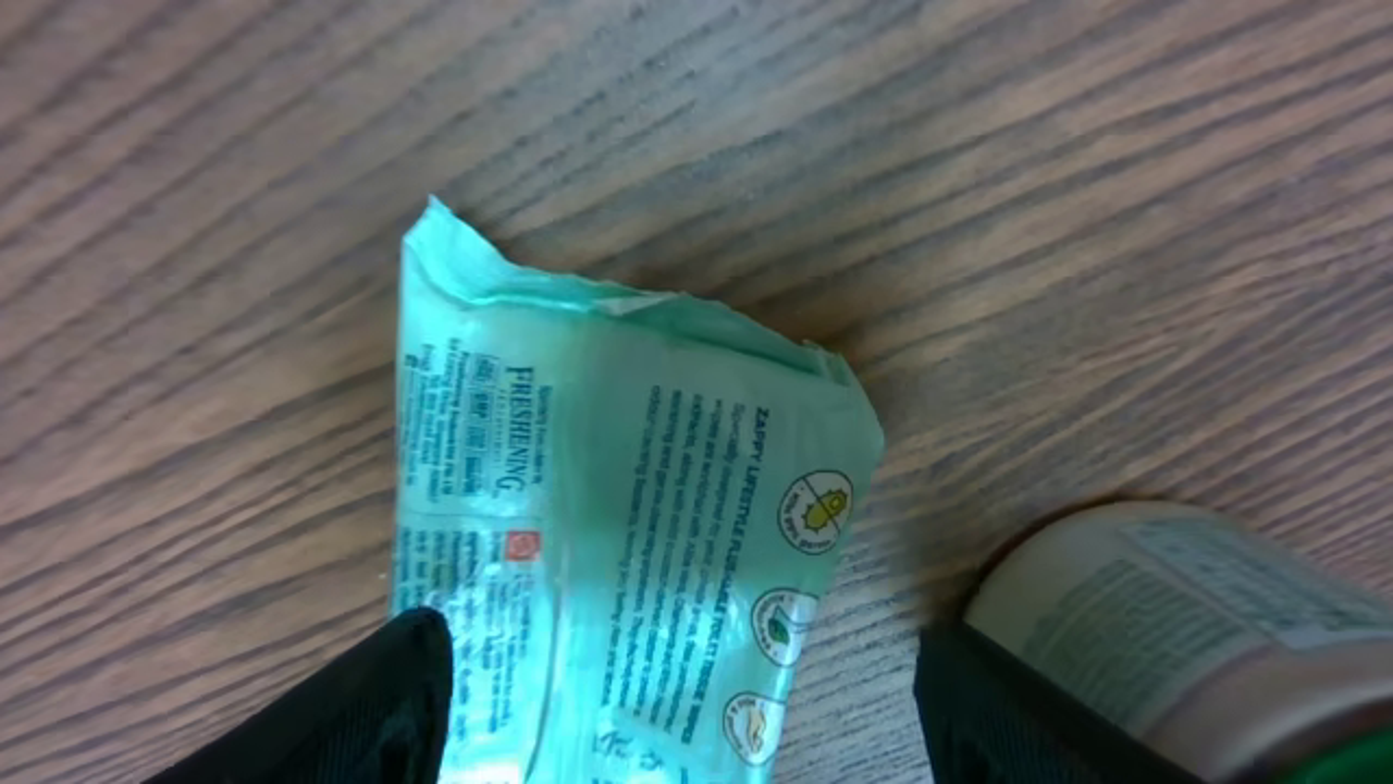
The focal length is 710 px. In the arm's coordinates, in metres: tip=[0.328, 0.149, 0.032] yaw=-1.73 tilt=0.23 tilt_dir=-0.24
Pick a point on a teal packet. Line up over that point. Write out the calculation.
Teal packet: at (640, 445)
Going straight down, the gripper lands at: (688, 603)
Gap right in the image ~ -0.006 m
Gap up in the image ~ 0.025 m
Image right, in the arm's axes = (cos(yaw), sin(yaw)) = (cos(-1.73), sin(-1.73)) = (-0.159, -0.987)
Image up, in the arm's axes = (-sin(yaw), cos(yaw)) = (0.987, -0.159)
Move = gap right * image right + gap up * image up = -0.006 * (-0.159, -0.987) + 0.025 * (0.987, -0.159) = (0.026, 0.002) m
Goal = tip + move = (0.328, 0.149) + (0.026, 0.002) = (0.354, 0.151) m
Distance to move = sqrt(0.026**2 + 0.002**2) = 0.026 m
Lined up before the move (within 0.02 m)? 0.026 >= 0.02, so no
